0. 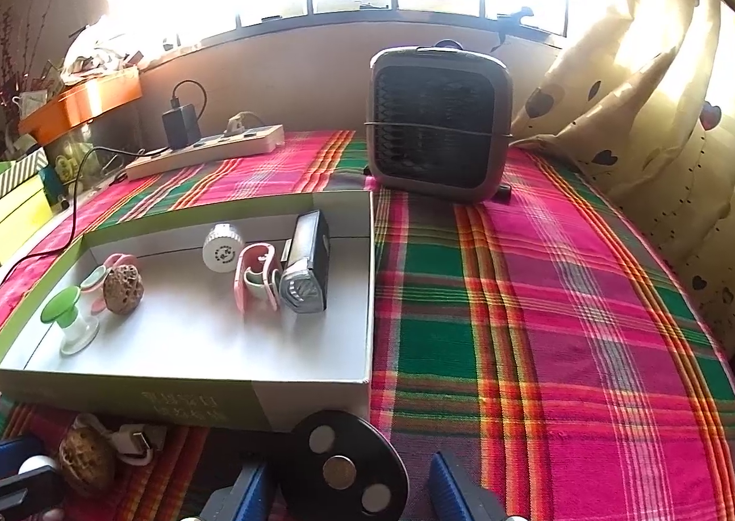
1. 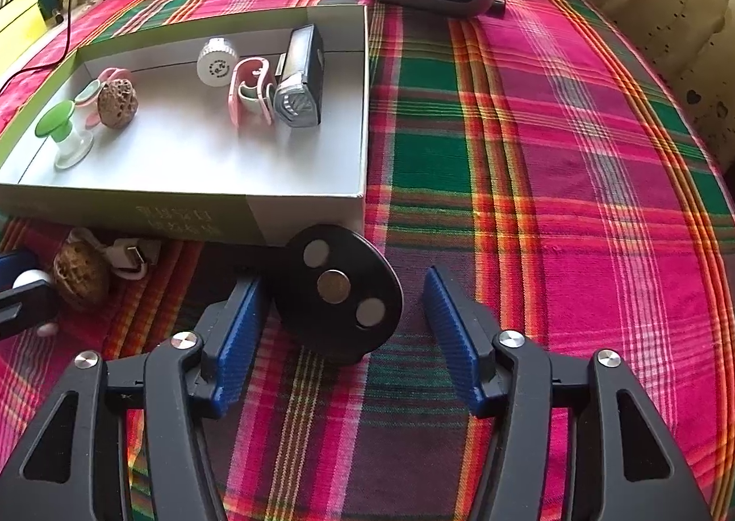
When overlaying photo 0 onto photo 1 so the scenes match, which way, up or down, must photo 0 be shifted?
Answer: up
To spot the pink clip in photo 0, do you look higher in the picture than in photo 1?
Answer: no
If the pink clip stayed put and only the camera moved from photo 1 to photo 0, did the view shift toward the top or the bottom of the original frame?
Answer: the top
